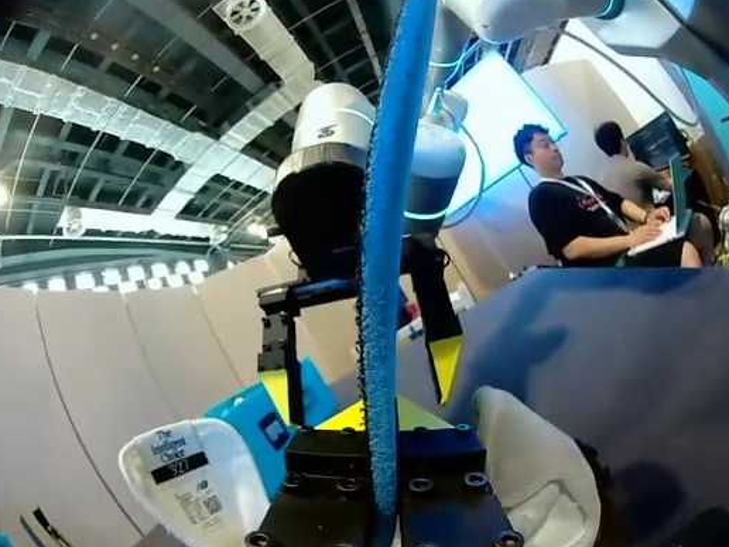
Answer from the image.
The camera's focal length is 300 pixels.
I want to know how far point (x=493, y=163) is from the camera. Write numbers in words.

One hundred fifty-nine centimetres

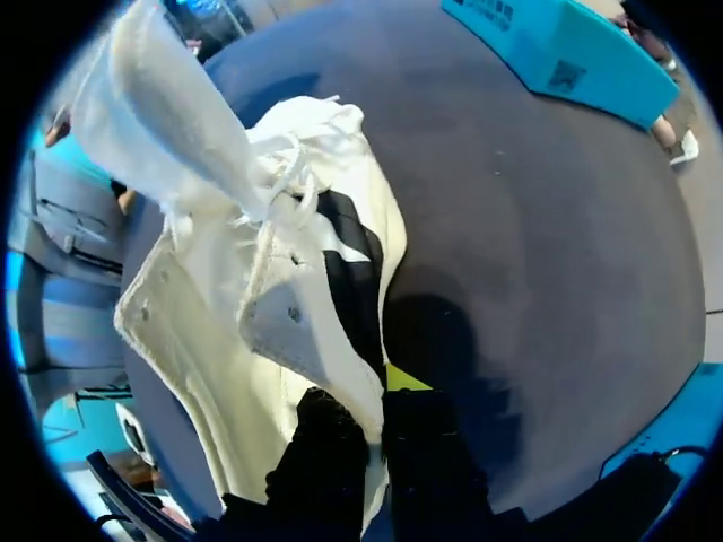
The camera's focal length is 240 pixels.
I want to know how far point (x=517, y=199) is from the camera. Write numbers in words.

Fifteen centimetres

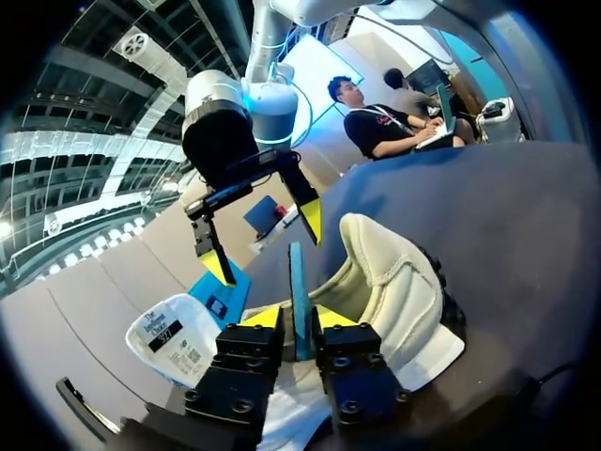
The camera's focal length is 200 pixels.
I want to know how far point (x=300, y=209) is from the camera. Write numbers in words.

Eighteen centimetres

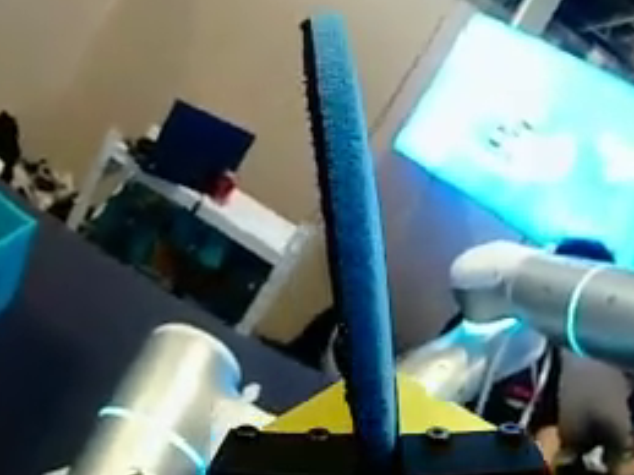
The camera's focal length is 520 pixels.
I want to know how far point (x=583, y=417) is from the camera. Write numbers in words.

One hundred seventy-three centimetres

